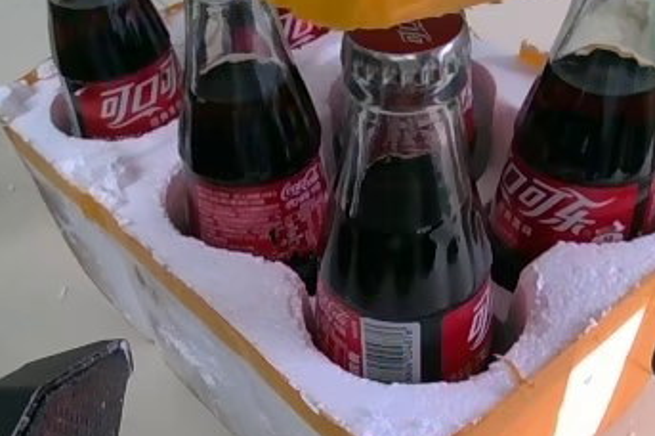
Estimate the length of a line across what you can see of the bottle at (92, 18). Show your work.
Physical size ≈ 4.1 cm
Endpoints: (50, 28), (153, 6)
Size in the image = √((153 − 50)² + (28 − 6)²) = 105 px
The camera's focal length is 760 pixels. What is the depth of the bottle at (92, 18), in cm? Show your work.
Distance from the camera = focal length × physical size ÷ size in the image = 760 × 4.1 ÷ 105 = 29.7 cm
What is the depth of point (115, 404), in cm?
9.6
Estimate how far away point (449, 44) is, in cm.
15.8
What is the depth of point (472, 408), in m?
0.19
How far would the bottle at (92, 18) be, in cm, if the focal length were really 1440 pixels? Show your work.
Distance from the camera = focal length × physical size ÷ size in the image = 1440 × 4.1 ÷ 105 = 56.2 cm
